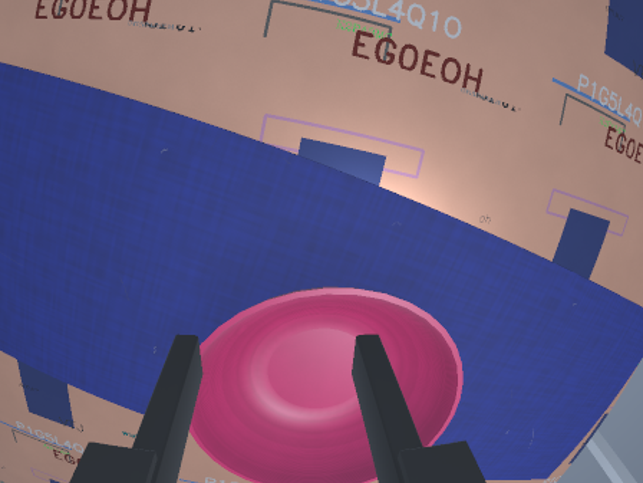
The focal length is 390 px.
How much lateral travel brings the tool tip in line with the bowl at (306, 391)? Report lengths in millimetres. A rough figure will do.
right by 18 millimeters
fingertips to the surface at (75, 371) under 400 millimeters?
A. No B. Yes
B
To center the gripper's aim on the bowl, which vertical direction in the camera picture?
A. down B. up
A
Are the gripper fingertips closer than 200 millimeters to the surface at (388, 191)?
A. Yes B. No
A
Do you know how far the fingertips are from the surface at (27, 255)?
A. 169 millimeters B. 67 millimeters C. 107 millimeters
A
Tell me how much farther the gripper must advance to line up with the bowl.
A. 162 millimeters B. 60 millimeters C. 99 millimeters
B
